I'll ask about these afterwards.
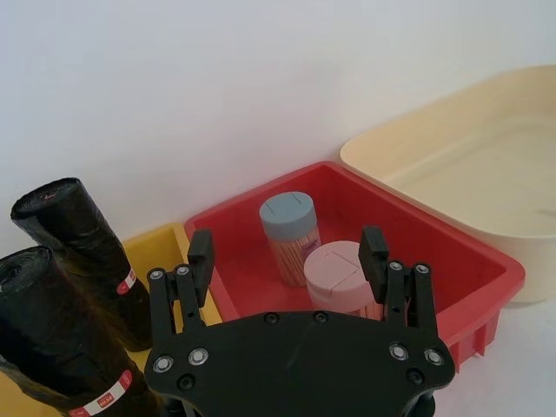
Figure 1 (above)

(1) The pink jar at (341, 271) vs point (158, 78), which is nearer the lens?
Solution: The pink jar at (341, 271)
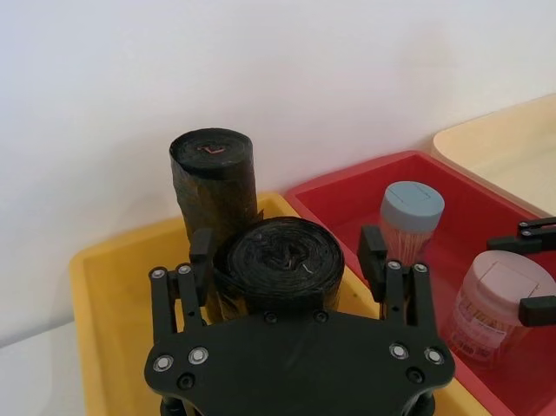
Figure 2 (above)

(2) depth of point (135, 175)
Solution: 0.260 meters
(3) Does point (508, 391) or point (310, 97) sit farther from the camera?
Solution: Point (310, 97)
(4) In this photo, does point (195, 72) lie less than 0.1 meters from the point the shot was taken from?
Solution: No
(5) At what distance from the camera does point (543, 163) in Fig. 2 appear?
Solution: 0.507 meters
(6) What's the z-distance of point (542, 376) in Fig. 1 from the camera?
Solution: 0.224 meters
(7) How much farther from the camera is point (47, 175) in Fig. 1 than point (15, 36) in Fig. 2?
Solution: 0.119 meters
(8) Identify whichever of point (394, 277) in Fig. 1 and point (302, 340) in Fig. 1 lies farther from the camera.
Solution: Point (394, 277) in Fig. 1
